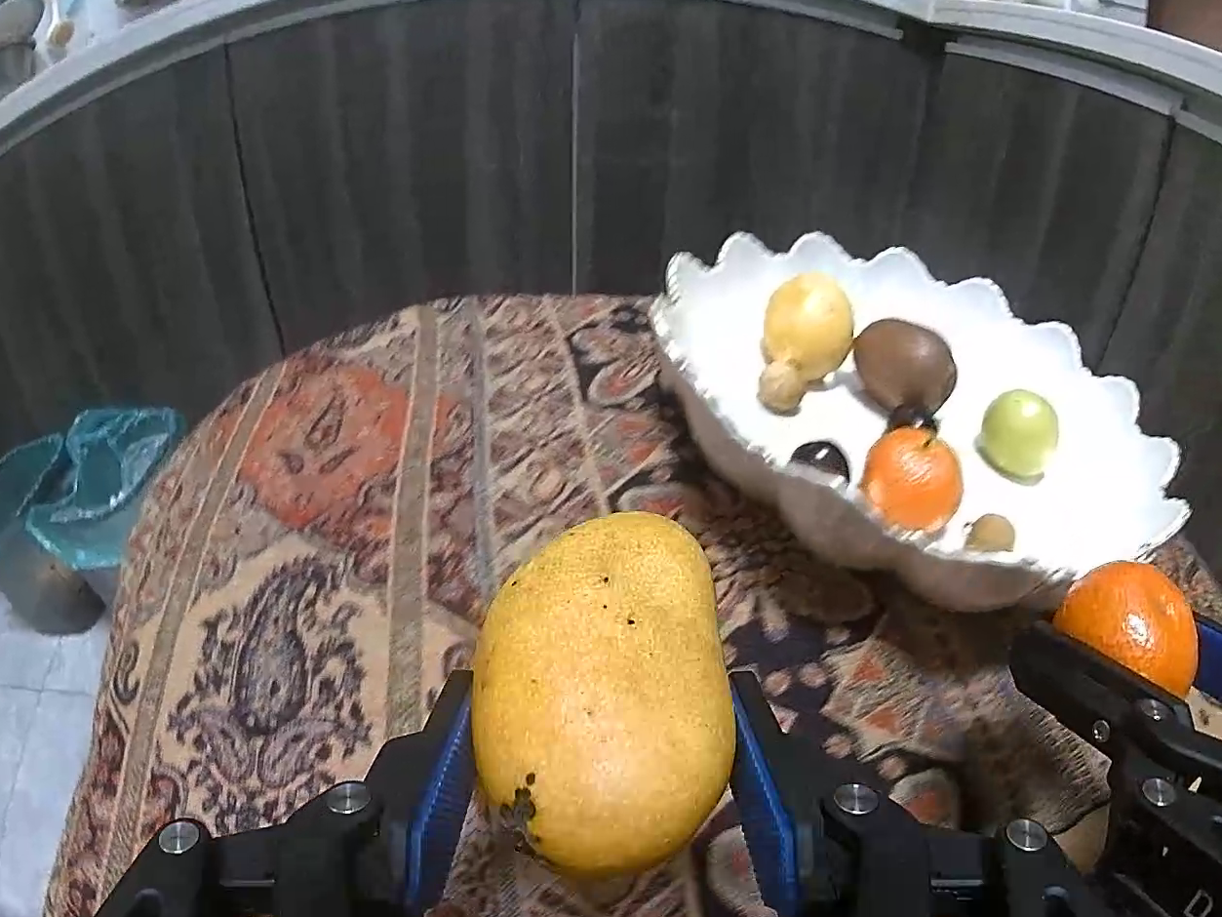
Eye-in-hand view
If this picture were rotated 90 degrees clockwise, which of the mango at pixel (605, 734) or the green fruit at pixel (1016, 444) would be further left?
the mango
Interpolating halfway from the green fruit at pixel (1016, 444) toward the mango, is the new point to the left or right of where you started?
left
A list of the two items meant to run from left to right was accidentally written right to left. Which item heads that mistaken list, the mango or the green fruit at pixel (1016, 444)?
the green fruit
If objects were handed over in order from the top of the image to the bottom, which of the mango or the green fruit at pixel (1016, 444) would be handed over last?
the mango
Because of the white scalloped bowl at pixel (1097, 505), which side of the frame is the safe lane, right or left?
left
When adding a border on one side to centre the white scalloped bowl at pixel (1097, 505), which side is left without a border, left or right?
left
